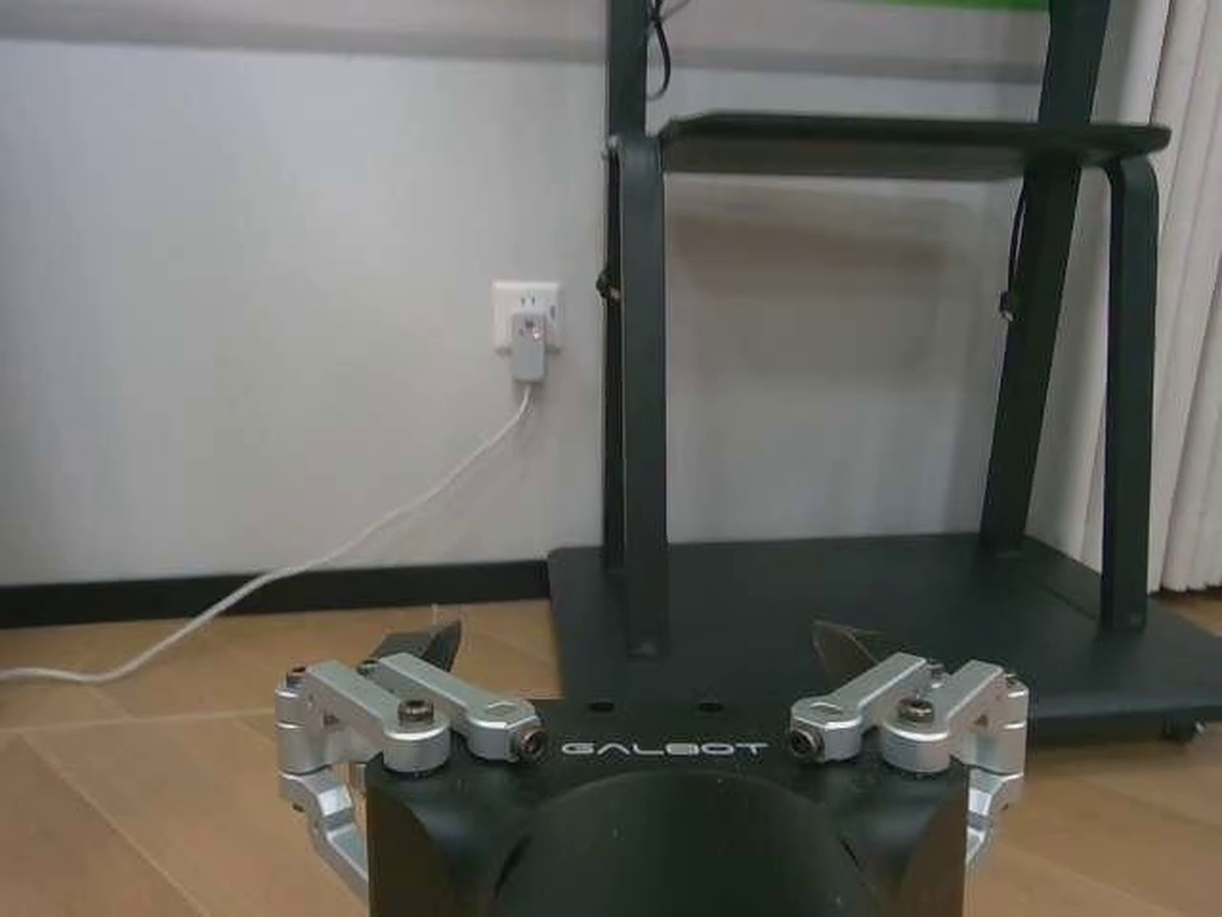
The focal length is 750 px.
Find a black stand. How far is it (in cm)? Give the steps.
Position in the image: (684, 621)
Endpoints: (606, 367), (1152, 367)
Span in pixels = 1152 - 606 = 546 px
Real span ≈ 57.5 cm
Depth = focal length · real span / span in pixels = 750 · 57.5 / 546 = 79.0 cm
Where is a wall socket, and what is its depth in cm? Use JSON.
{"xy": [510, 295], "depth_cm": 94.0}
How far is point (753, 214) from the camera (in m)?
0.965
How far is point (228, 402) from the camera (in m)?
0.927
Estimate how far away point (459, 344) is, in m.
0.952
